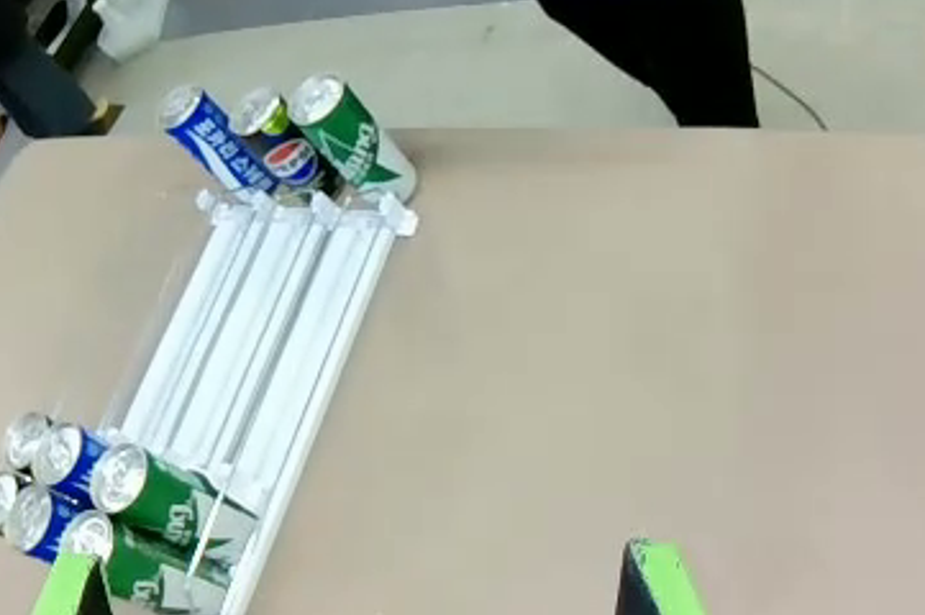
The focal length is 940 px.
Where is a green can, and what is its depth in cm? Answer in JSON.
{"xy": [137, 488], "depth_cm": 59.7}
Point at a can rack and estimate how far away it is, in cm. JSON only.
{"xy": [244, 367], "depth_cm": 79.5}
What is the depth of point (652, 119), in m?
1.865
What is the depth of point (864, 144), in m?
0.615
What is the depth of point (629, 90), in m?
1.937
